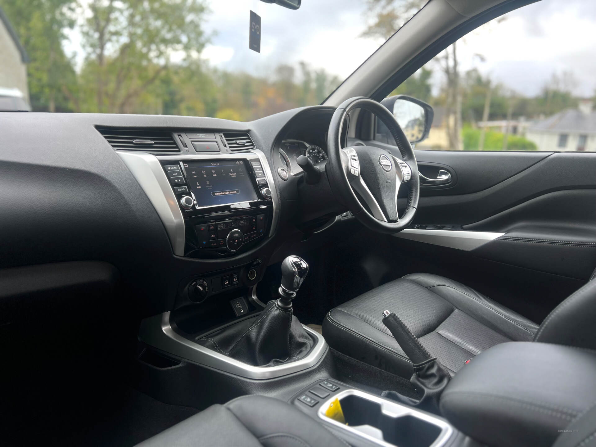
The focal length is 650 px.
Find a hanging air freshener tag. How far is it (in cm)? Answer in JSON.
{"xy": [254, 32], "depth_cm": 140.4}
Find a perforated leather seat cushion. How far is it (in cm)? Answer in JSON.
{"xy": [426, 318], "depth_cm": 136.3}
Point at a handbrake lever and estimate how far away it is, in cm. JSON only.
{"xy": [423, 367], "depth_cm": 117.4}
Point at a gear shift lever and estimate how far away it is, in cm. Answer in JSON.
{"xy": [268, 327], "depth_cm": 131.5}
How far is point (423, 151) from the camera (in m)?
1.836
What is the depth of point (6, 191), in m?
1.094
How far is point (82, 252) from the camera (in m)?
1.188
